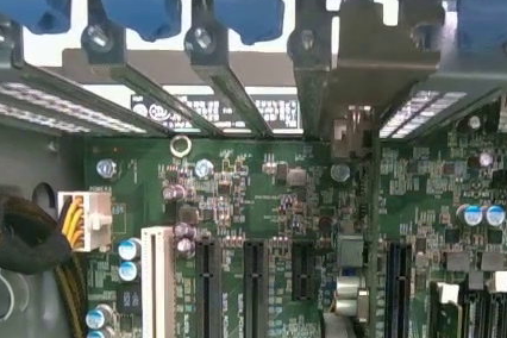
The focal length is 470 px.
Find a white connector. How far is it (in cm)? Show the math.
Position in the image: (98, 202)
Opposite edges: (85, 192), (85, 251)
Size in pixels = 251 - 192 = 59 px
True size ≈ 2.3 cm
Depth = focal length · true size / size in pixels = 470 · 2.3 / 59 = 18.3 cm
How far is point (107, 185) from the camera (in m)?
0.201
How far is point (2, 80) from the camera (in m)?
0.101
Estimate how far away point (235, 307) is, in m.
0.205
